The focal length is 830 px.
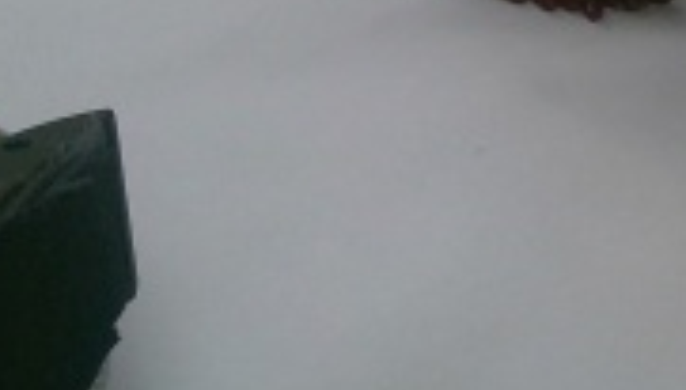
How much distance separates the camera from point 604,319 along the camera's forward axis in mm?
229

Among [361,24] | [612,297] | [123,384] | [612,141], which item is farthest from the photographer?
[361,24]

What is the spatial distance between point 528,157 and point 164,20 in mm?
142

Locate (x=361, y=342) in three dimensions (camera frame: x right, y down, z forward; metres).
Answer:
(0.006, 0.038, 0.219)

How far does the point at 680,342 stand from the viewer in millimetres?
226

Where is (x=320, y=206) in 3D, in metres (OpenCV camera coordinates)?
(-0.006, 0.003, 0.250)

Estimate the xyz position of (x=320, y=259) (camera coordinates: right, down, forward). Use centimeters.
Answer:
(-0.6, 1.8, 23.7)

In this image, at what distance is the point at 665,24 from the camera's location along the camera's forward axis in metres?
0.340

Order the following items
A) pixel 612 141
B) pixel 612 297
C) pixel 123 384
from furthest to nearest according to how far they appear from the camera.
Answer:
pixel 612 141, pixel 612 297, pixel 123 384

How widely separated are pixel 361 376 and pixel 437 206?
64 mm

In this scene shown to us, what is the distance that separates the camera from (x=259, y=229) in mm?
242

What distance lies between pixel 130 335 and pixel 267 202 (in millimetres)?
56

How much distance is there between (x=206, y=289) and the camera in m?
0.227

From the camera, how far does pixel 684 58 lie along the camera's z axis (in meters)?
0.325

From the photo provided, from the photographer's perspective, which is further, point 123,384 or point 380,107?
point 380,107

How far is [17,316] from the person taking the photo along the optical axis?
0.071 metres

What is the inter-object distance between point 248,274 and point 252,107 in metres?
0.069

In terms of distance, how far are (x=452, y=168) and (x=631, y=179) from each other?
6.2 cm

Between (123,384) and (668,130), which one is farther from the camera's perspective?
(668,130)

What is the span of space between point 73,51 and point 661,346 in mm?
212

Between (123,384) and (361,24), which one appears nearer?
(123,384)

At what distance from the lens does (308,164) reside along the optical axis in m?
0.263

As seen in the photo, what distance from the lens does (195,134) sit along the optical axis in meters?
0.267
